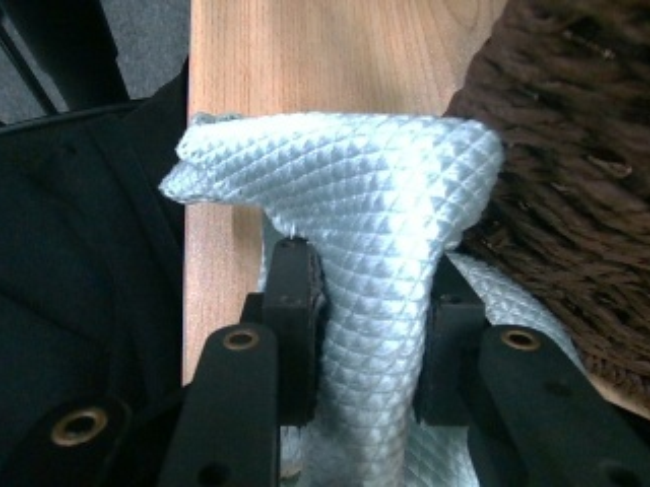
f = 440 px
Checking: how far is the white quilted cloth @ (342, 191) from my camera right now?
About 76 mm.
Checking: how far is pixel (453, 463) from my camera right now?
About 83 mm.
Checking: how far is pixel (200, 339) from my camera right now?
About 127 mm.
Checking: how far is pixel (250, 197) from my camera right now?
About 90 mm.
Checking: how far is pixel (378, 169) from my camera right now?
About 73 mm.
Checking: how far is pixel (141, 299) from my camera right now?
About 207 mm.
Distance of pixel (397, 457) from the lens?
About 77 mm.
How far does pixel (9, 402) lie from the point of view of this shot?
About 172 mm.
